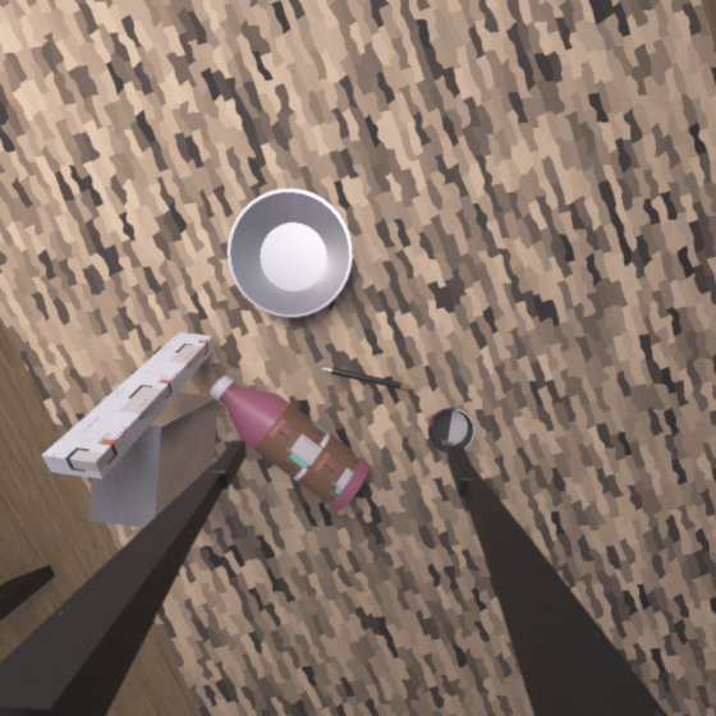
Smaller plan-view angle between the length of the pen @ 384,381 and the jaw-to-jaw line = 11 deg
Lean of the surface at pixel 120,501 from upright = 90 deg
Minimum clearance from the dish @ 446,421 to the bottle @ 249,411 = 3.2 inches
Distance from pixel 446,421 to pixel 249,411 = 9.6 inches
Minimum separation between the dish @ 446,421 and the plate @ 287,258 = 7.5 inches
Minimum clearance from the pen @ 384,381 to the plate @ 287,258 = 2.7 inches
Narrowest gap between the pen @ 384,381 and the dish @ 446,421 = 1.7 inches
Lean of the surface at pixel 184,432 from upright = 0 deg
